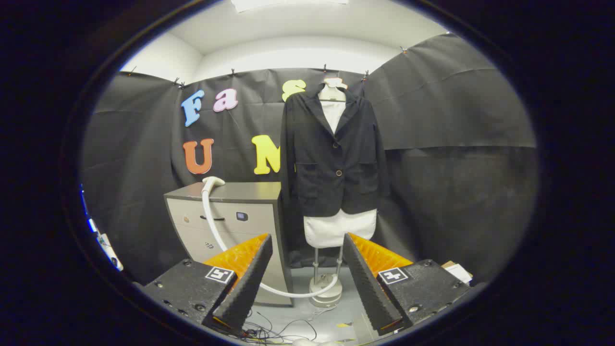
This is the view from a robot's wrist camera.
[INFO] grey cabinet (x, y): x=229, y=212
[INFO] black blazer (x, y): x=334, y=154
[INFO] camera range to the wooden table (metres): not in view
